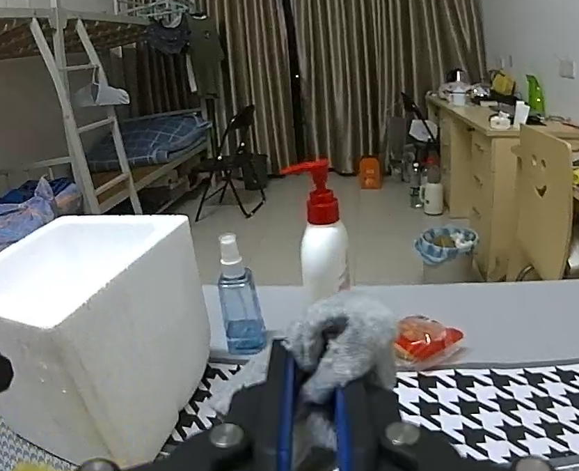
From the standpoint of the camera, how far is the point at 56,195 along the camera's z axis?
176.2 centimetres

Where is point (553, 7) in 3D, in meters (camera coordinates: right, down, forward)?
(1.426, -1.265, 1.762)

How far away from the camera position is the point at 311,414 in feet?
0.365

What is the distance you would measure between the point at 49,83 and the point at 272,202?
6.813 ft

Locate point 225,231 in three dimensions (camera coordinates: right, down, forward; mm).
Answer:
(-433, -26, 2858)

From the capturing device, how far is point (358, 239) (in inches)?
99.96

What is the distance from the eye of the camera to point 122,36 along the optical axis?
9.396 ft

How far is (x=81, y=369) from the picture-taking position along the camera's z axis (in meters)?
0.240

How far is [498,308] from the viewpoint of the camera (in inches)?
18.13

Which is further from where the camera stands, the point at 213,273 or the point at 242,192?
the point at 242,192

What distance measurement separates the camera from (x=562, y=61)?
70.68 inches

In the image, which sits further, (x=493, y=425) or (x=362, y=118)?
(x=362, y=118)

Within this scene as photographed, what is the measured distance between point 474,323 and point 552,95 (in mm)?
2213

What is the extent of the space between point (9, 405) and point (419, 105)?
3.777m

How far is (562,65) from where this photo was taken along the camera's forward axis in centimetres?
180.8

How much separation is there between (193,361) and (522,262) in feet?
4.341

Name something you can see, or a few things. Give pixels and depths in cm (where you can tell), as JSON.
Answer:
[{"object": "open white foam box", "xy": [88, 317], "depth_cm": 24.8}, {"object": "grey tabletop", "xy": [520, 317], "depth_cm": 43.8}, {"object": "small clear blue spray bottle", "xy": [239, 304]}]

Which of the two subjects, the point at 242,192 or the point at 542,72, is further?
the point at 242,192
